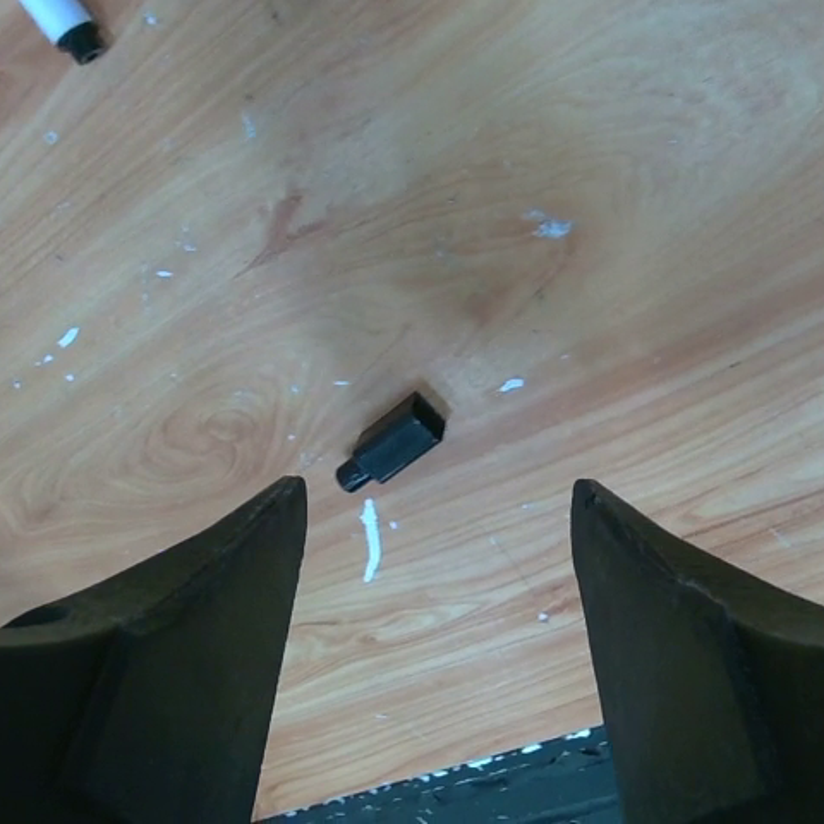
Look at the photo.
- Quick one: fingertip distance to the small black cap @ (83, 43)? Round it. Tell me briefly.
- From the fingertips, the distance to the small black cap @ (83, 43) comes to 12 cm.
